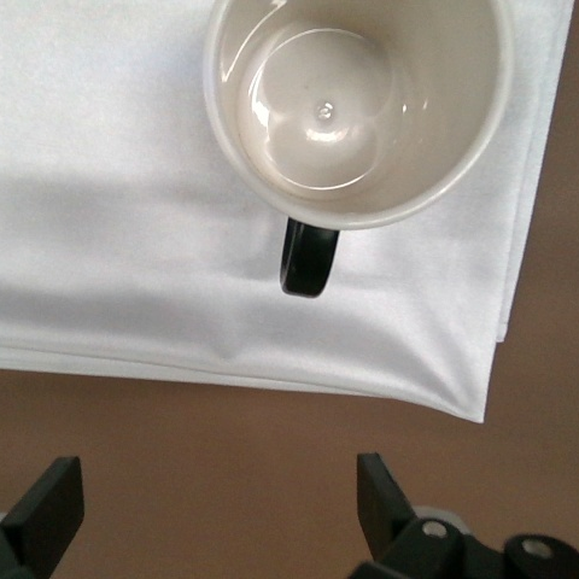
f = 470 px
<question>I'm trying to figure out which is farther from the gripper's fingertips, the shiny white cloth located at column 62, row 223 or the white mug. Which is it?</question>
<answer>The white mug.</answer>
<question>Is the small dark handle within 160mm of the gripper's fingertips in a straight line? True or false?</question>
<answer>True.</answer>
